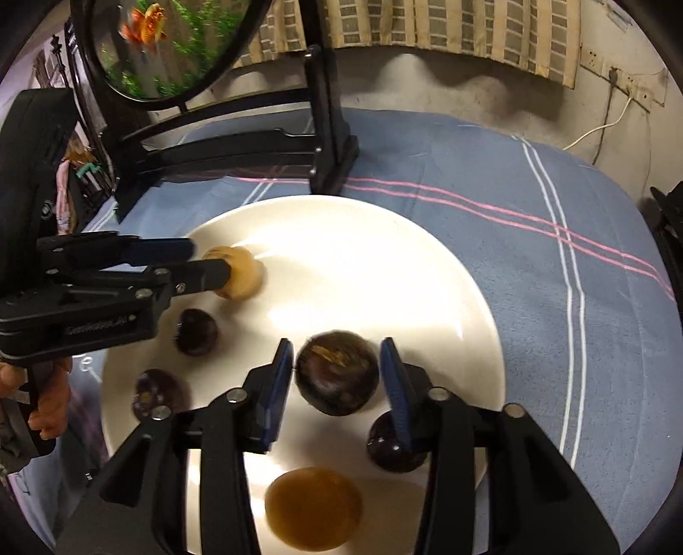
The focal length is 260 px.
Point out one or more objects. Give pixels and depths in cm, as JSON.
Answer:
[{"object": "dark purple-brown round fruit", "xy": [337, 376], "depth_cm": 11.6}]

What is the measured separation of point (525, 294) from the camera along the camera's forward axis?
145mm

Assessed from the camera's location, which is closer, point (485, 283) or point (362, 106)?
point (485, 283)

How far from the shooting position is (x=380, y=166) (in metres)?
0.249

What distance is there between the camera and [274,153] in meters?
0.241

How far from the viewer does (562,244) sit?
0.517 ft

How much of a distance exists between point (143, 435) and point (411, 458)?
0.338ft

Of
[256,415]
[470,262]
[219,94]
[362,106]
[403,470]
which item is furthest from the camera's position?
[219,94]

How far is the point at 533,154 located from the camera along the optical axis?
0.232m

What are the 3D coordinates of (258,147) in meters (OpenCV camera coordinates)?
(-0.083, -0.137, 0.241)

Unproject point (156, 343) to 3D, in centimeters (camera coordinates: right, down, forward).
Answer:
(-13.9, 5.0, 16.1)

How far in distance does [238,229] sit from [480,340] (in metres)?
0.186

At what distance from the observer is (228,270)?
0.156 metres

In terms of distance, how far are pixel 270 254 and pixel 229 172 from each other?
182 mm

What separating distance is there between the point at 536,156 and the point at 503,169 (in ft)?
0.261

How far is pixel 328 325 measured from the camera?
15.9 centimetres

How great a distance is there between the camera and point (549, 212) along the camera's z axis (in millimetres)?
178

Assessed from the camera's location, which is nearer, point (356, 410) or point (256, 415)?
point (256, 415)
